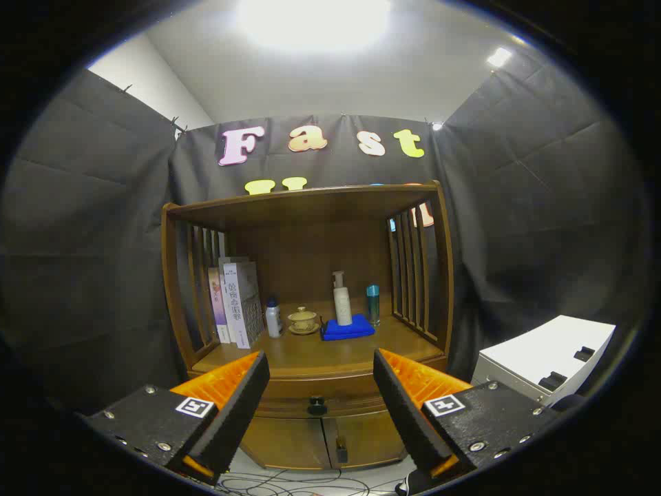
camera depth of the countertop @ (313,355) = 0.459 meters
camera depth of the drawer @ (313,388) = 0.352 meters
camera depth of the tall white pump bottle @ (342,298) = 0.638 meters
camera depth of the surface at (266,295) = 0.707 meters
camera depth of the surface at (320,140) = 1.352 meters
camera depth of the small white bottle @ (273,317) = 0.568 meters
